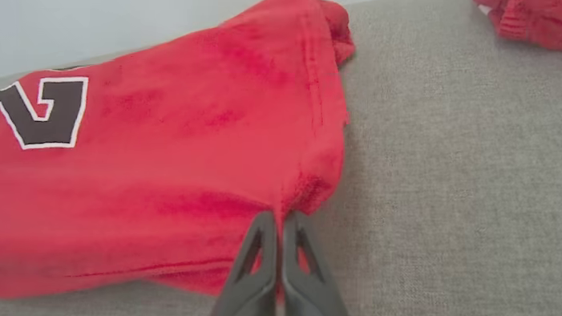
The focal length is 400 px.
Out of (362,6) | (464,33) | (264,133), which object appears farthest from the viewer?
(362,6)

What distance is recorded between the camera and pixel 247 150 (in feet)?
0.572

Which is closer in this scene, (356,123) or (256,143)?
(256,143)

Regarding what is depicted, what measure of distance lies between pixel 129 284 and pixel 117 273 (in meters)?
0.026

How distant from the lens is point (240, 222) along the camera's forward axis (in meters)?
0.145

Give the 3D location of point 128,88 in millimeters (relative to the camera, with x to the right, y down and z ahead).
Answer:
(-81, -37, 214)

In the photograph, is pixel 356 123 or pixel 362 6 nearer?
pixel 356 123

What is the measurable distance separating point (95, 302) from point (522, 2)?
261 mm

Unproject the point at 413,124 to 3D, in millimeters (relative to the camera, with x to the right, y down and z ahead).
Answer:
(69, -17, 206)

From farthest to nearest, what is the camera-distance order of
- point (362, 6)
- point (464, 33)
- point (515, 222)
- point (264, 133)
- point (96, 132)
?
point (362, 6), point (464, 33), point (96, 132), point (264, 133), point (515, 222)

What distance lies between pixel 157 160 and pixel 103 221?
0.116 ft

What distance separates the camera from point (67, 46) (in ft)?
2.124

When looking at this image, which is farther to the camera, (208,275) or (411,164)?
(411,164)

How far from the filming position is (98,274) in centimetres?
16.5

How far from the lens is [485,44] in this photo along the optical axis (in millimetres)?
242

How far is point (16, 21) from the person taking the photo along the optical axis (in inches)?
25.04

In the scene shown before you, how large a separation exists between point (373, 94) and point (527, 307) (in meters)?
0.140

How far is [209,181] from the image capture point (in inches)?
6.23

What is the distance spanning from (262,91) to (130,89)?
0.072 metres

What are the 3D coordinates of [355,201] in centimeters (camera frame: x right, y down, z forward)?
(3.5, 2.0, 18.0)

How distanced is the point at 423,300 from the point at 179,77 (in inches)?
6.44

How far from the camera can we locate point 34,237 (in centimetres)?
16.8

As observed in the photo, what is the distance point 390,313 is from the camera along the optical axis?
0.466ft
